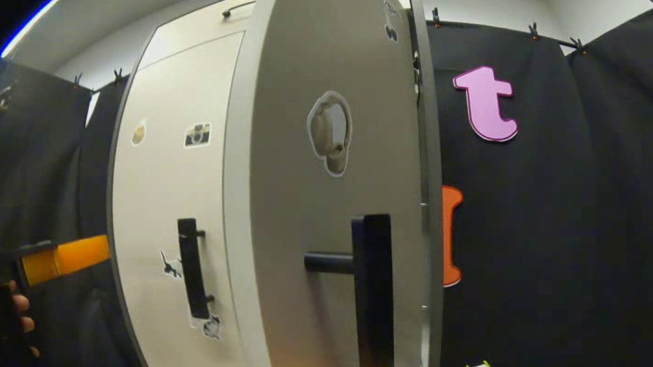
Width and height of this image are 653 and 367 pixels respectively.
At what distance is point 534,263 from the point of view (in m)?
0.518

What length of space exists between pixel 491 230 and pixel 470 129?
0.261 meters

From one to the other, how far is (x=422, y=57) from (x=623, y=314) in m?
0.778

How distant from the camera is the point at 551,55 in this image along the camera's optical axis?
577mm

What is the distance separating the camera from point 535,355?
18.36 inches

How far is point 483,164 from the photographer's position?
1.909 feet

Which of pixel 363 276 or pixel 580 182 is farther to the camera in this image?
pixel 580 182

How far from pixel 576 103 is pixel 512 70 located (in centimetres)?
20.0

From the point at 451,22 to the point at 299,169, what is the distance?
0.789 metres

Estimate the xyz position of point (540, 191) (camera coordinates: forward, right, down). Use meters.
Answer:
(0.540, 0.477, 0.000)

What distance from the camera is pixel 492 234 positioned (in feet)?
1.819

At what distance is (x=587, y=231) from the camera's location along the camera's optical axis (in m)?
0.491

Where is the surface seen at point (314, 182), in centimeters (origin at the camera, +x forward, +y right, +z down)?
(15.0, -0.6, -0.1)

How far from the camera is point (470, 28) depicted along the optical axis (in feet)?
2.084

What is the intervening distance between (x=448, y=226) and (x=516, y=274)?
0.683 ft

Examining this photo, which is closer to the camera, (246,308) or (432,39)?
(246,308)

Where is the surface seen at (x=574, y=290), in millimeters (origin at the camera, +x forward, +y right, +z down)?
(473, 588, 265)

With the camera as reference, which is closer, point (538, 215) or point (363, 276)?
point (363, 276)

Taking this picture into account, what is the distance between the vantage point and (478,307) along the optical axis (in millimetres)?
534

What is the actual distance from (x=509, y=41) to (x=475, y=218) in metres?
0.569

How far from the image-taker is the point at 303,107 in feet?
0.496
